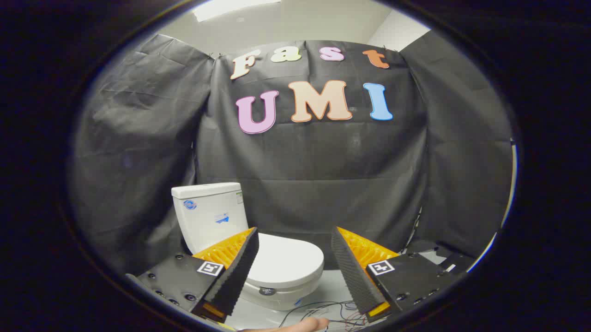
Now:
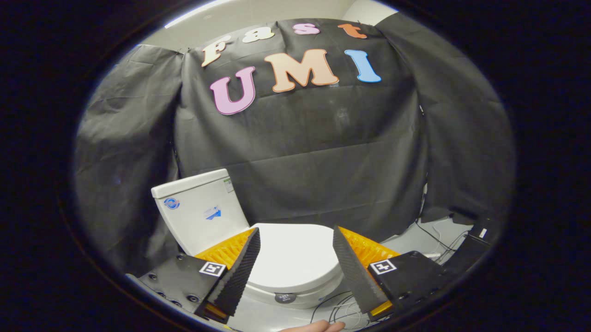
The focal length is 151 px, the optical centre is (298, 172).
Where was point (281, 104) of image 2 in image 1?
[297, 132]
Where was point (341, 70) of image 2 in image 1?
[357, 105]
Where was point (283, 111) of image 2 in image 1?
[298, 139]
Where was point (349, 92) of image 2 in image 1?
[359, 129]
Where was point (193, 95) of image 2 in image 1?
[219, 106]
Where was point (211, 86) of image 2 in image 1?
[237, 102]
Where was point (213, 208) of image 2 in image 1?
[223, 214]
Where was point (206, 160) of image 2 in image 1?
[222, 170]
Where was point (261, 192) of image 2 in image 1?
[265, 208]
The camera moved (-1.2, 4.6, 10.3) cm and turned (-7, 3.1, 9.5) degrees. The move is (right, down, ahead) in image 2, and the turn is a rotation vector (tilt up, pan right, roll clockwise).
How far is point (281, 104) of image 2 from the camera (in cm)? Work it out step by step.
Same point in image 1: (297, 132)
Lens distortion: too large to triangulate
Estimated depth: about 65.7 cm
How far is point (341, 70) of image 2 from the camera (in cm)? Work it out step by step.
Same point in image 1: (357, 105)
Lens distortion: too large to triangulate
Estimated depth: about 58.7 cm
